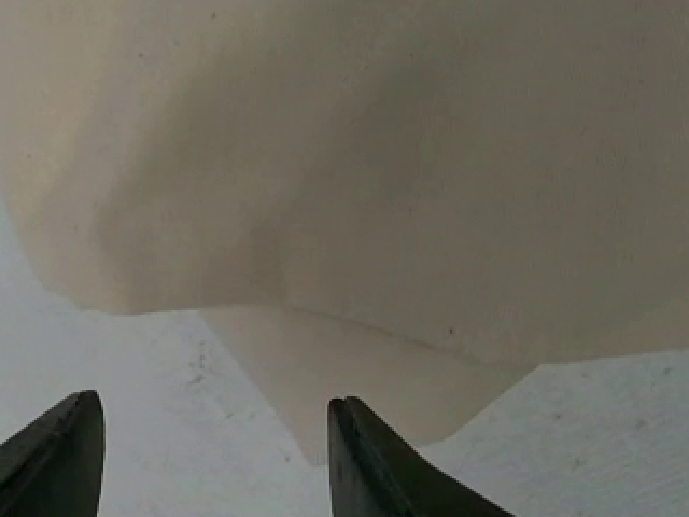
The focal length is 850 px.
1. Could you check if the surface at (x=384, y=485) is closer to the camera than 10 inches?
yes
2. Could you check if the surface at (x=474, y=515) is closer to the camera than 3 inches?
no
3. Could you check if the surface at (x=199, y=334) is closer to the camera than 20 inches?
yes
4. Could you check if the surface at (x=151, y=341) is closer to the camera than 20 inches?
yes
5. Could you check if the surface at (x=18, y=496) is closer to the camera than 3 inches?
no
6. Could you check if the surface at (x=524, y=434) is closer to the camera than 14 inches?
yes
